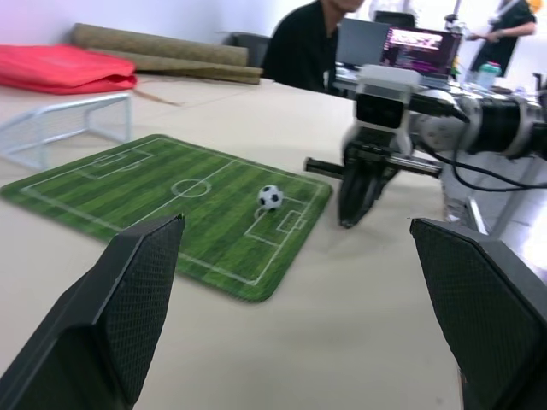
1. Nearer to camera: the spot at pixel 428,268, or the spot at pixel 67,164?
the spot at pixel 428,268
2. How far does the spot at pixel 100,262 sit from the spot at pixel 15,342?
13.5 cm
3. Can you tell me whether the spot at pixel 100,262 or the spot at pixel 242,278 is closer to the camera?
the spot at pixel 100,262
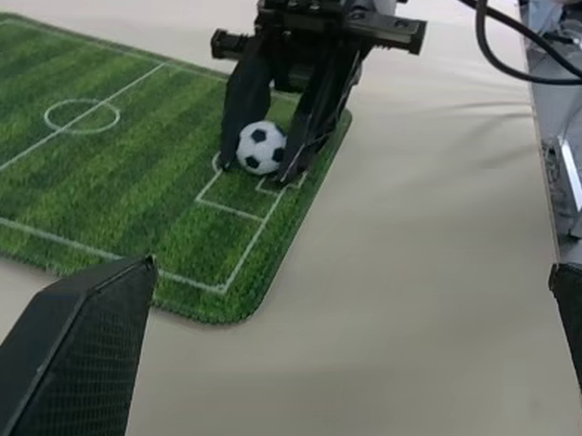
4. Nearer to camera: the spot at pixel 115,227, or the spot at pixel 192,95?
the spot at pixel 115,227
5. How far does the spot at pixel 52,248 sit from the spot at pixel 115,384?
13.0 cm
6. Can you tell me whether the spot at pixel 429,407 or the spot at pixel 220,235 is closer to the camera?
the spot at pixel 429,407
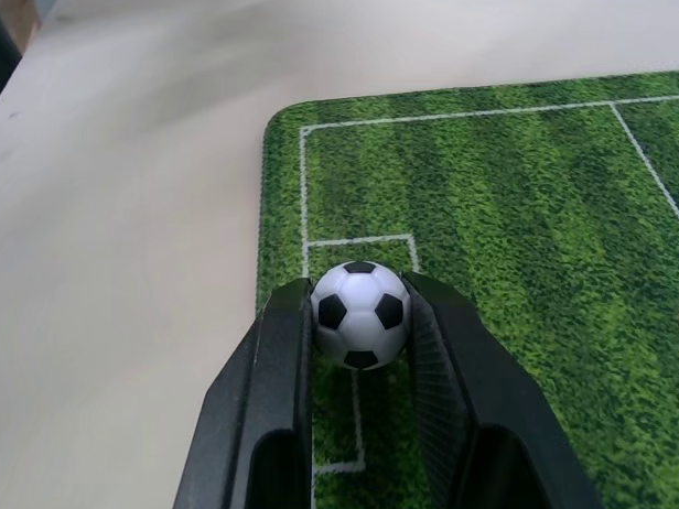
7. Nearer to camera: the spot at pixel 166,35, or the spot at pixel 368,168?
the spot at pixel 368,168
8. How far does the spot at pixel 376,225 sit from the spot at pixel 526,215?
4.2 cm
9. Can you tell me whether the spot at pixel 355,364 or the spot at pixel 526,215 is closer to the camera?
the spot at pixel 355,364
